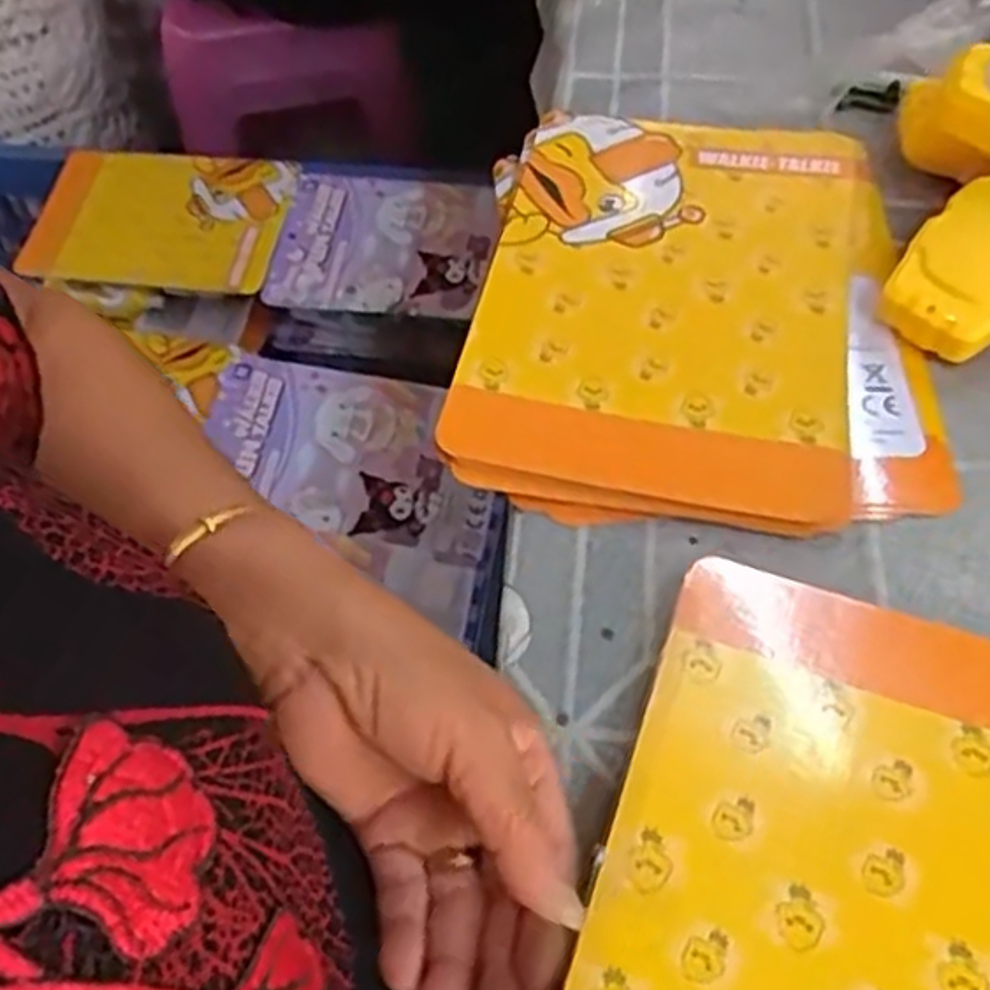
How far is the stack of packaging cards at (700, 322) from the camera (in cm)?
49.4
